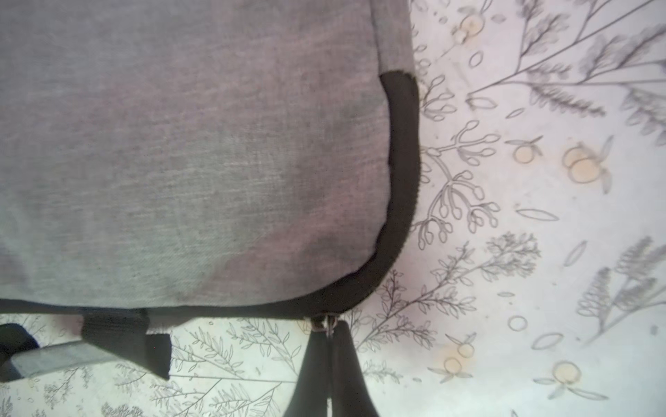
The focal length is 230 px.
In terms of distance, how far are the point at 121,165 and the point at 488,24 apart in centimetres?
17.1

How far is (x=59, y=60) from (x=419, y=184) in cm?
18.5

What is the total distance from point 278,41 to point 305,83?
20 mm

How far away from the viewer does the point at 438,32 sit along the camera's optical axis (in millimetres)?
103

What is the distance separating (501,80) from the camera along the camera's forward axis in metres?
0.10

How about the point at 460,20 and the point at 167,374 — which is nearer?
the point at 460,20

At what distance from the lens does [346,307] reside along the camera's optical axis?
0.11 meters

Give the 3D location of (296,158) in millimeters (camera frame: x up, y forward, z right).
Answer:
(19, 100, -14)

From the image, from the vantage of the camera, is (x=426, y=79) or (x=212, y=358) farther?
(x=212, y=358)

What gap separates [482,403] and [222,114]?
16.2cm

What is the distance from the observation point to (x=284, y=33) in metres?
0.10

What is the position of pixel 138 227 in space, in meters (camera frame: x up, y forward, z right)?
(-0.009, 0.108, -0.088)

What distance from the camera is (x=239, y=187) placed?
100 mm

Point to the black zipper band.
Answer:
(400, 180)

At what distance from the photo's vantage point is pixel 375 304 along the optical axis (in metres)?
0.11

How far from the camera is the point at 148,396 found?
0.16 meters

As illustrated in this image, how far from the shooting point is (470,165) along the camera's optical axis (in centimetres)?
10.1

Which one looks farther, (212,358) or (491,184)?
(212,358)
